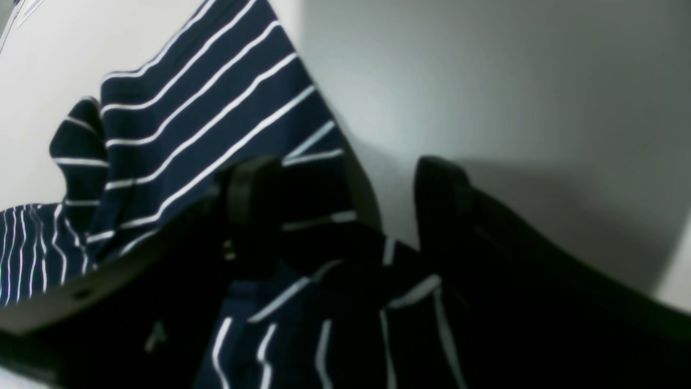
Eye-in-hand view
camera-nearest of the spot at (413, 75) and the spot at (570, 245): the spot at (570, 245)
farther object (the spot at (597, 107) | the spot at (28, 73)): the spot at (28, 73)
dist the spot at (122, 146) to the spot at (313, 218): 13.7 centimetres
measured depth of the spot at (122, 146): 17.3 centimetres
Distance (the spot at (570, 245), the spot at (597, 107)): 4.8 centimetres
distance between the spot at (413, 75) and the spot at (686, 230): 10.4 centimetres
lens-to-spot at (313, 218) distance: 11.6 centimetres
